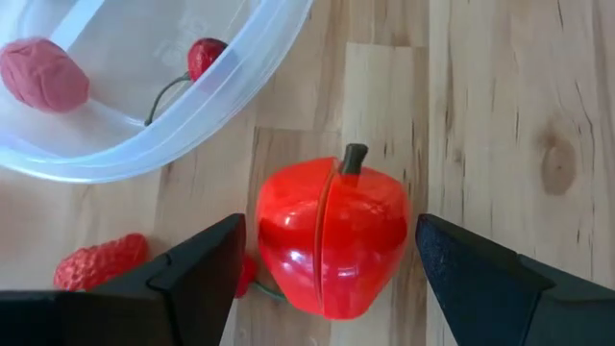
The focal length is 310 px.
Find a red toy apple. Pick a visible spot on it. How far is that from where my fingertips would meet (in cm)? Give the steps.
Where the fingertips would meet: at (338, 230), depth ≈ 11.0 cm
Red toy apple: at (331, 235), depth ≈ 10.1 cm
Ahead = object depth − fingertip depth = 10.1 − 11.0 = -0.9 cm
Right of the fingertips ≈ -0.3 cm
Down from the fingertips ≈ 0.0 cm
Distance = √(ahead² + right² + down²) = √((-0.9)² + (-0.3)² + 0.0²) = 0.9 cm
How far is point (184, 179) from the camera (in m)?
0.15
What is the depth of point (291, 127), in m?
0.16
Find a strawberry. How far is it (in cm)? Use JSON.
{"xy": [101, 261], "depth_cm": 12.2}
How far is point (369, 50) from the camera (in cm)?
16.3
